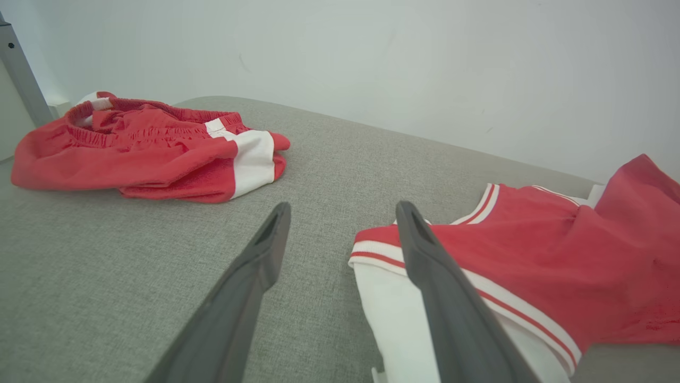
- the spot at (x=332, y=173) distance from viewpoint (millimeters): 291
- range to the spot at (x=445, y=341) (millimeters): 63
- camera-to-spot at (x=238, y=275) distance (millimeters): 74
